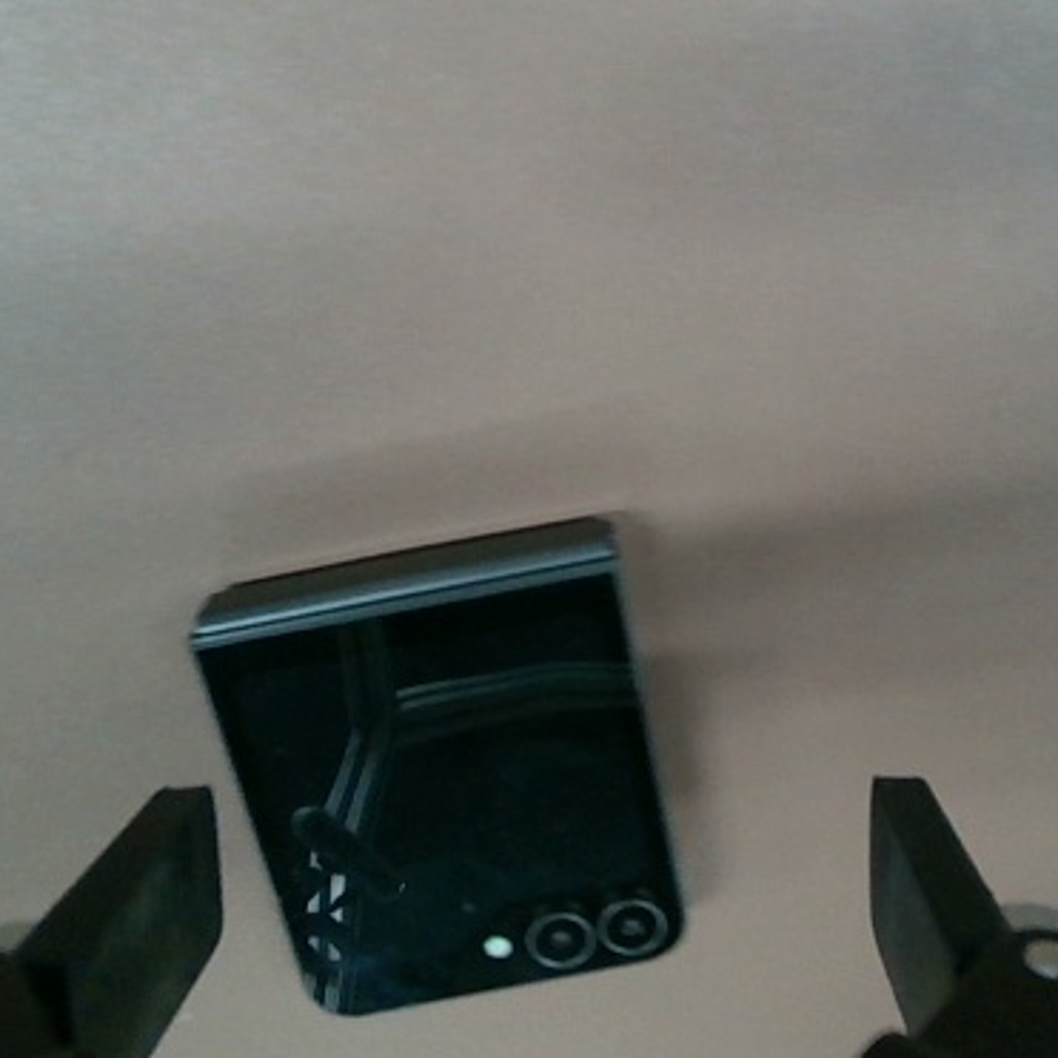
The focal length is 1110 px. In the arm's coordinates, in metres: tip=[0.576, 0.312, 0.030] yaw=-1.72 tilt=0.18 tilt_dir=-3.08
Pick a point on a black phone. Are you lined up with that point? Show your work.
Black phone: pixel (429, 708)
Where the gripper would land: (552, 721)
Offset right in the image ≈ -0.020 m
Offset up in the image ≈ 0.004 m
Image right, in the arm's axes = (cos(yaw), sin(yaw)) = (cos(-1.72), sin(-1.72)) = (-0.149, -0.989)
Image up, in the arm's axes = (-sin(yaw), cos(yaw)) = (0.989, -0.149)
Move = offset right × image right + offset up × image up = -0.020 × (-0.149, -0.989) + 0.004 × (0.989, -0.149) = (0.007, 0.019) m
Goal = tip + move = (0.576, 0.312) + (0.007, 0.019) = (0.583, 0.331) m
Distance to move = √(0.007² + 0.019²) = 0.02025 m
Lined up (within 0.02 m)? 0.02025 ≥ 0.02, so no
